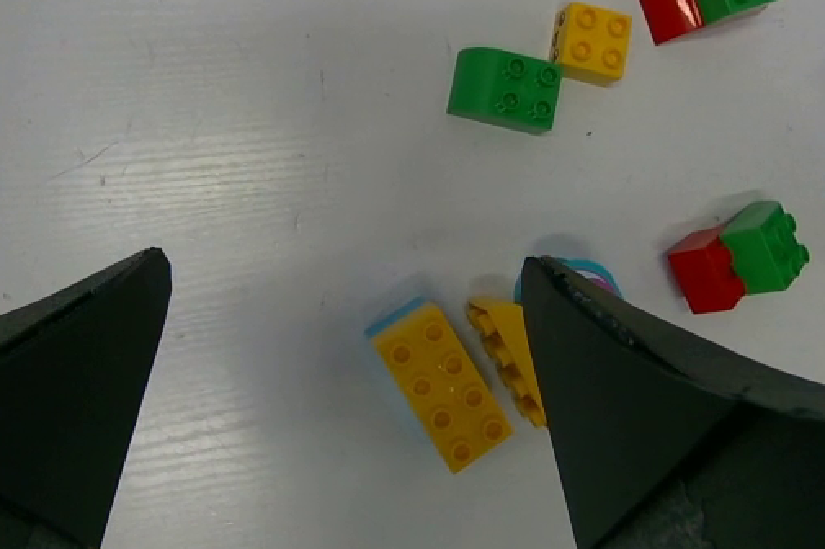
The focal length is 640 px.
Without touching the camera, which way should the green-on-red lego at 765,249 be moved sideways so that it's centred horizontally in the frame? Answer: left
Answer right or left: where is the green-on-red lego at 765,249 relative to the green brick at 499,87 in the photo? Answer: right
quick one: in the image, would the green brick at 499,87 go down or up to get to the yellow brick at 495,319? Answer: down
